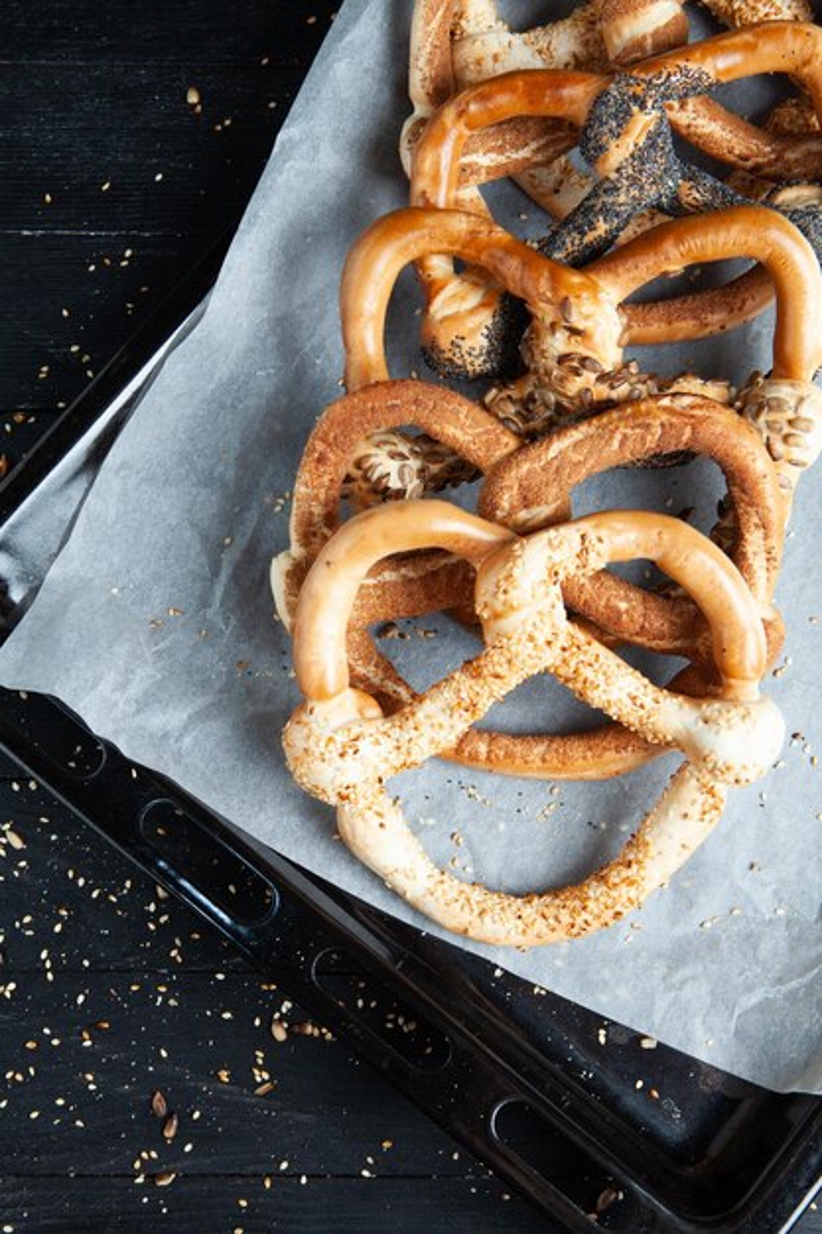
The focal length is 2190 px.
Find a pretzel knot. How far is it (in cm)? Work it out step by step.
Location: (513, 655)
Edge pixels: (296, 710), (773, 706)
Size in pixels = √((773 - 296)² + (710 - 706)²) = 477 px
Actual size ≈ 14.3 cm
Distance from the camera = focal length × actual size / size in pixels = 2190 × 14.3 / 477 = 65.7 cm
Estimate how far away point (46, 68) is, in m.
0.770
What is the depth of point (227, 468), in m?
0.711
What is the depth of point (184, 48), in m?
0.768
